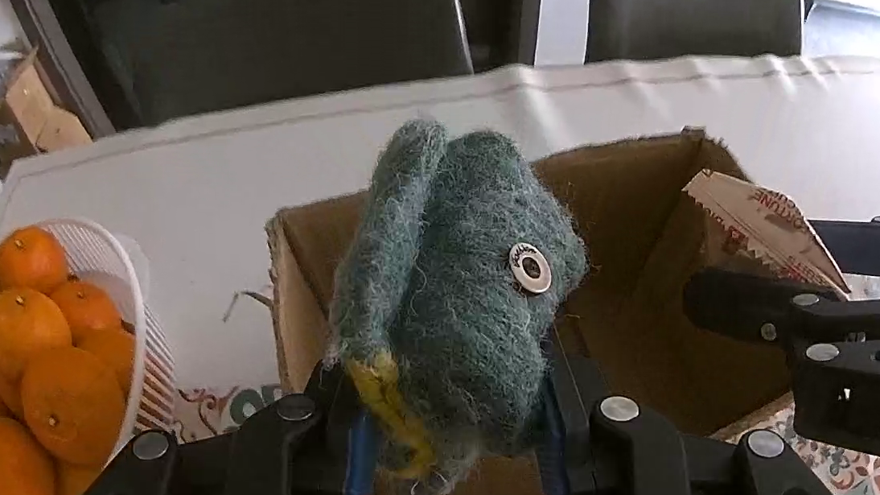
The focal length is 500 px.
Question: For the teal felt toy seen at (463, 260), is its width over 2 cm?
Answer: Yep

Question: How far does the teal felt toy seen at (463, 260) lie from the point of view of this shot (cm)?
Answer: 9.2 cm

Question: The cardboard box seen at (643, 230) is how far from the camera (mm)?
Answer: 301 mm

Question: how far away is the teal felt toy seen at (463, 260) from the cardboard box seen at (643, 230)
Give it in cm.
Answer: 24.1 cm

